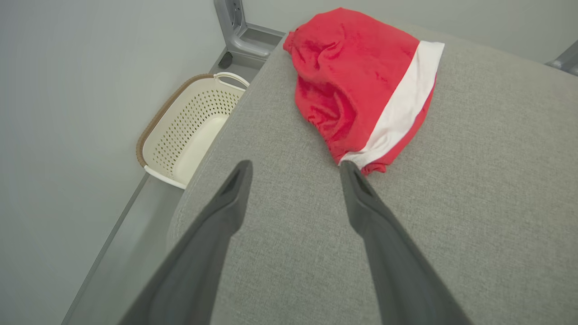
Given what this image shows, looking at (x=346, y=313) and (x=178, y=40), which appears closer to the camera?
(x=346, y=313)

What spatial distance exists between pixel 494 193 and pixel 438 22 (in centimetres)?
57.9

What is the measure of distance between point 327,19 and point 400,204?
0.788 feet

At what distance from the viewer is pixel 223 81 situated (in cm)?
64.3

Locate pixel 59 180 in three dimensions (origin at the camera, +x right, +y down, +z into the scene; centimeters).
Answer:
(-38.8, 4.3, 35.6)

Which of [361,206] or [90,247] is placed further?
[90,247]

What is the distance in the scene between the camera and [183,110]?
1.935ft

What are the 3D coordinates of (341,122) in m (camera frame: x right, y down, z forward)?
(0.054, -0.035, 0.228)

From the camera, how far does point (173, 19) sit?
0.499m

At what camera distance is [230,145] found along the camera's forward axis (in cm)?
28.0

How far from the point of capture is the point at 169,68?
0.529 m

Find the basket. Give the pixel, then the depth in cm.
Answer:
(189, 122), 61.3 cm

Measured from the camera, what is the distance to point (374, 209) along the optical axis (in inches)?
2.99

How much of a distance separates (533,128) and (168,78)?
2.239ft

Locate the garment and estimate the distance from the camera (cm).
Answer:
[357,77], 26.1 cm

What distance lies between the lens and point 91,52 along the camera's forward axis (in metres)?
0.352

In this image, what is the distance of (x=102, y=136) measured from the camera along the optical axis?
411 mm

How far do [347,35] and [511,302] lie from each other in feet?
1.122

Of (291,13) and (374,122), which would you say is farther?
(291,13)
